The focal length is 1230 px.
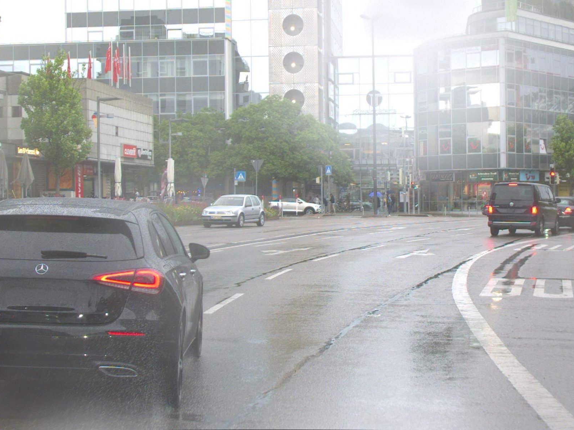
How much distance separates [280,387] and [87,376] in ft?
8.73

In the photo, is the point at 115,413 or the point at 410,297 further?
the point at 410,297

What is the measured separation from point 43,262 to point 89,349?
1.96 ft

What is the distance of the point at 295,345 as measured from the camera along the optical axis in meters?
12.7

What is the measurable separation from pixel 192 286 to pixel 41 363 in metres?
1.03

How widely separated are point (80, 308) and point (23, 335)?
0.38 meters

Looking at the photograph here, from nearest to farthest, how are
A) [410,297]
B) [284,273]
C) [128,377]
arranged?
1. [128,377]
2. [410,297]
3. [284,273]

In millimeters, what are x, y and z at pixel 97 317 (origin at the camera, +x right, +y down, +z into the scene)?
(-1158, 624, 7478)

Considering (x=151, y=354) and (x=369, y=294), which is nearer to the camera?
(x=151, y=354)

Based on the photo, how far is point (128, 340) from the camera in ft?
24.4

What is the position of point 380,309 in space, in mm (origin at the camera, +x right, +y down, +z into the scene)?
(1256, 1254, 16482)

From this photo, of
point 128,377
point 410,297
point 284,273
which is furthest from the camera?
point 284,273

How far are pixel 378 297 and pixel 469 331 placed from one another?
4158 mm

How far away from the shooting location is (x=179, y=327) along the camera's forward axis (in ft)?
24.3

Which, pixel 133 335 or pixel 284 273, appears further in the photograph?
pixel 284 273

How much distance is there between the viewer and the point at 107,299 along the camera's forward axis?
24.7 ft

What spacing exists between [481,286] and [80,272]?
14054 millimetres

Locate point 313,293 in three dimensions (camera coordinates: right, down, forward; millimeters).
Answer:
(390, 1170, 18489)

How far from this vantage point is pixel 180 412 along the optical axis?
8130 millimetres

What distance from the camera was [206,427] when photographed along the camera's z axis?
24.8ft

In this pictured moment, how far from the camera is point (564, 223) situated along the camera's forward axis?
46631 mm

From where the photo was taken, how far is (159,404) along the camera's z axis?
7.34 m

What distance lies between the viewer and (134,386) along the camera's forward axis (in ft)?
24.5
